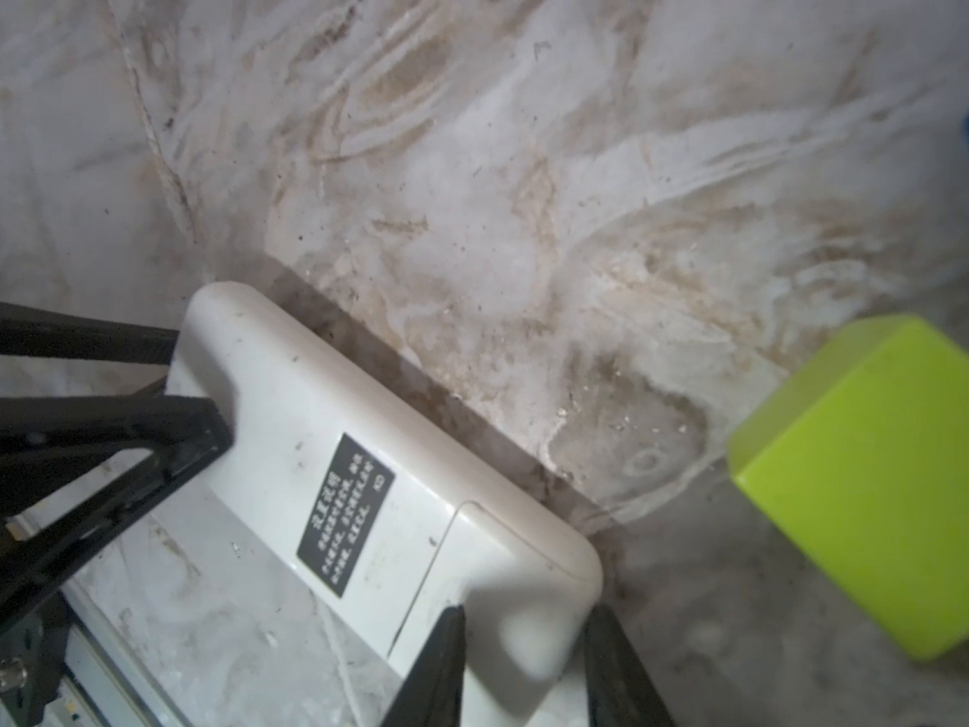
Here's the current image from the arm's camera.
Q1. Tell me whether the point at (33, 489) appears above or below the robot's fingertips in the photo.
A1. In the photo, the point at (33, 489) is above the robot's fingertips.

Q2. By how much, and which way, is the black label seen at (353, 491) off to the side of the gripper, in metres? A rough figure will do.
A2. 0.04 m to the left, roughly.

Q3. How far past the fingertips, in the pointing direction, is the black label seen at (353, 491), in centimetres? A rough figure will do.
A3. Approx. 2 cm.

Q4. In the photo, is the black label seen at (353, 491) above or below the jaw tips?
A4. The black label seen at (353, 491) appears above the jaw tips in the photo.

